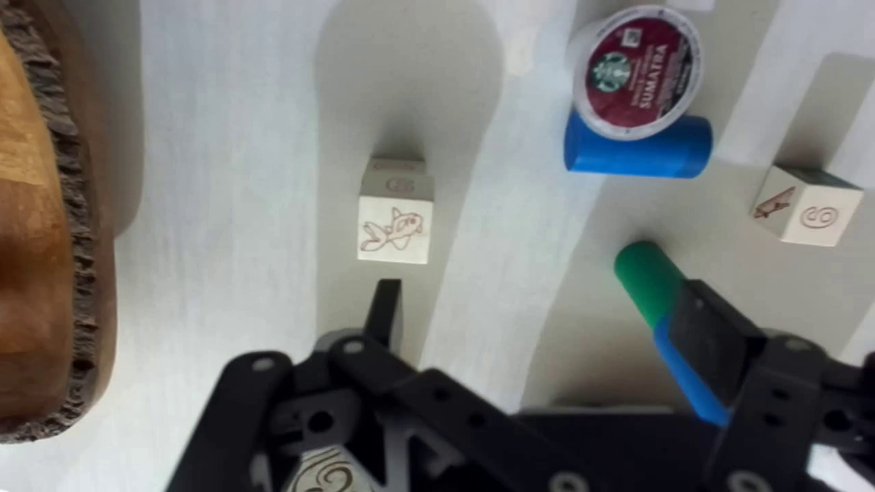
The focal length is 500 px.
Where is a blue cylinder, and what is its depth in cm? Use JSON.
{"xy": [636, 147], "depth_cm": 21.9}
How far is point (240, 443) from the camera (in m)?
0.085
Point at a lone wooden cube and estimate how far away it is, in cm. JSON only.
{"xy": [810, 206], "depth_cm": 23.6}
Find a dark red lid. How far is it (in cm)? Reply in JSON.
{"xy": [639, 72], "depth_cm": 19.1}
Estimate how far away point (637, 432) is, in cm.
9.1
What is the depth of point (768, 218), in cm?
25.5
